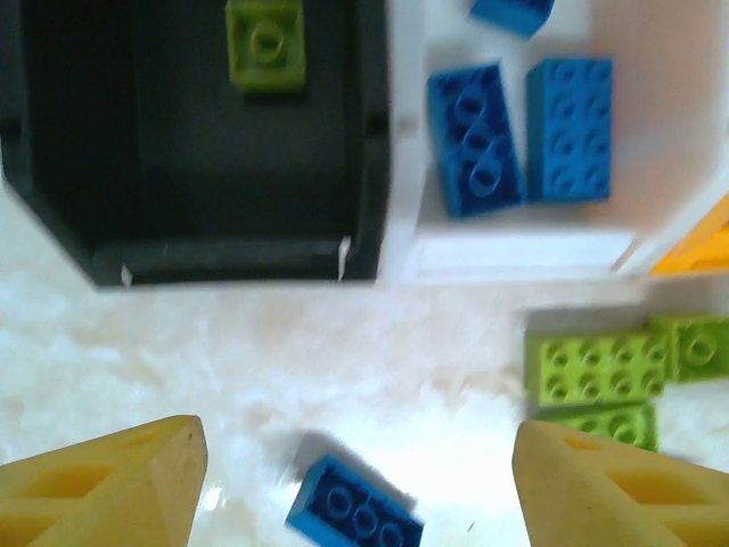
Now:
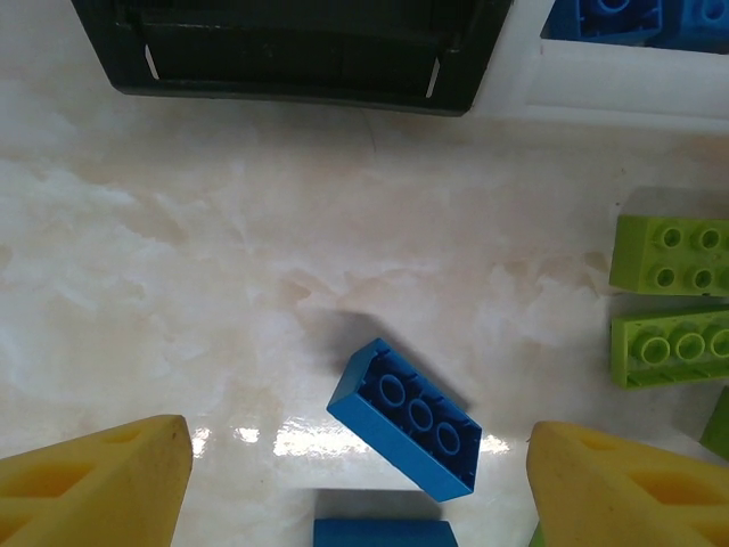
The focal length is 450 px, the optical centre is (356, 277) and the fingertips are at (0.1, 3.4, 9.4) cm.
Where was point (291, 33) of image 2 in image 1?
[227, 248]
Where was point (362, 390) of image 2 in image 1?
[312, 506]
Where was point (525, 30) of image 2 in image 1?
[402, 231]
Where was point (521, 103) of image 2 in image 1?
[414, 273]
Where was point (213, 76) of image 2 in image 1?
[174, 277]
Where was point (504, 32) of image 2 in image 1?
[386, 233]
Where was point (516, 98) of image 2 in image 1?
[409, 273]
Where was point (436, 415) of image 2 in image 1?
[381, 517]
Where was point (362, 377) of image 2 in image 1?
[312, 495]
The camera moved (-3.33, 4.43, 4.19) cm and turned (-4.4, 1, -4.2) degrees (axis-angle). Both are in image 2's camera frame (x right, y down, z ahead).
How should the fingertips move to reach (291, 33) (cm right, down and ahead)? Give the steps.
Match in image 1: (227, 248)
Lens distortion: small
Corrected for the turn = (227, 248) rotated by (4.4, -1, 4.2) degrees = (221, 203)
Parallax in y = 203 - 33 = 170 px
Pixels from centre = 203 - 277 = -74 px
Depth = (focal length * move down - pixels from centre * move ahead) / parallax = (450 * 4.43 - (-74) * 4.19) / 170 = (1993.5 - (-310.06)) / 170 = 2303.56 / 170 = 13.6 cm
Right of the camera = (x - centre x) * depth / focal length = (291 - 356) * 13.6 / 450 = -2.0 cm
Down from the camera = (y - centre y) * depth / focal length = (33 - 277) * 13.6 / 450 = -7.4 cm
Offset = (right, down, depth) - fingertips = (-2.0, -7.4, 13.6) - (0.1, 3.4, 9.4) = (-2.1, -10.8, 4.2) cm
Between the fingers? no
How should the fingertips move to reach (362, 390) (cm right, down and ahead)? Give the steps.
Match in image 1: (312, 506)
Lens distortion: small
Corrected for the turn = (312, 506) rotated by (4.4, -1, 4.2) degrees = (291, 461)
Parallax in x = 291 - 362 = -71 px
Pixels from centre = 291 - 356 = -65 px
Depth = (focal length * move right - pixels from centre * move ahead) / parallax = (450 * (-3.33) - (-65) * 4.19) / (-71) = (-1498.5 - (-272.35)) / (-71) = -1226.15 / (-71) = 17.3 cm
Right of the camera = (x - centre x) * depth / focal length = (362 - 356) * 17.3 / 450 = 0.2 cm
Down from the camera = (y - centre y) * depth / focal length = (390 - 277) * 17.3 / 450 = 4.3 cm
Offset = (right, down, depth) - fingertips = (0.2, 4.3, 17.3) - (0.1, 3.4, 9.4) = (0.1, 0.9, 7.9) cm
Between the fingers? no
